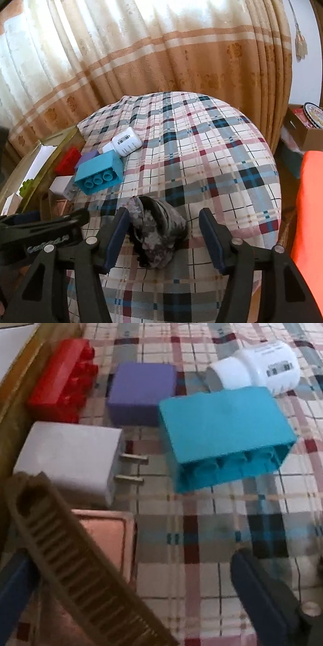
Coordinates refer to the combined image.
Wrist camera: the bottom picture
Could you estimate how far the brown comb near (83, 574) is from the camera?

10 cm

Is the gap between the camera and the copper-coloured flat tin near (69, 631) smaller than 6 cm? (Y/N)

N

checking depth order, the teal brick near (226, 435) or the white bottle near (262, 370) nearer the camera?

the teal brick

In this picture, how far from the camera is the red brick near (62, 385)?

14 cm

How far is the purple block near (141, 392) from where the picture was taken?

15 cm

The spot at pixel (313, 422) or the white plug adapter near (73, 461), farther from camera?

the spot at pixel (313, 422)

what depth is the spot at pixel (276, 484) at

15 cm

